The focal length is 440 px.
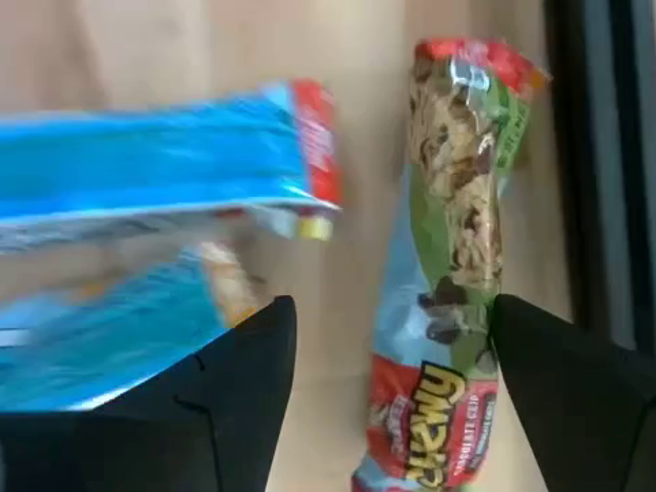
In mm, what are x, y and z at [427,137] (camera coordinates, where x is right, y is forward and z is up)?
(25, 108, 27)

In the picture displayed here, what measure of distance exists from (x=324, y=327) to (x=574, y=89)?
0.10m

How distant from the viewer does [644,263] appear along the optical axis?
11.7 centimetres

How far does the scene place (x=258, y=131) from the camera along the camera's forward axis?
0.10 metres

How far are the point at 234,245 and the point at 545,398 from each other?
0.09m

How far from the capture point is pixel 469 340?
0.349 feet

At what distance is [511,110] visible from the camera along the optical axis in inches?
4.31

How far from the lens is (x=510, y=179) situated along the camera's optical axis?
12.7cm

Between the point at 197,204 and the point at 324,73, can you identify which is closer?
the point at 197,204

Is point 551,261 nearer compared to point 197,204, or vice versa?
point 197,204

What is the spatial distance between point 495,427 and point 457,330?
48 millimetres

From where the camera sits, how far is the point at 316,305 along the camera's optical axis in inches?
5.17

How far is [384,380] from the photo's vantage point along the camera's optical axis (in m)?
0.12

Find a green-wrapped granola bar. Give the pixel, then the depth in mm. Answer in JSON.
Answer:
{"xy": [455, 246], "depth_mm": 106}

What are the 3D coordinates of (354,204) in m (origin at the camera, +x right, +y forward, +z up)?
(0.008, 0.129, 0.012)

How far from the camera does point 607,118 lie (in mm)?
116

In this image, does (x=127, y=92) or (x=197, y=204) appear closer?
(x=197, y=204)
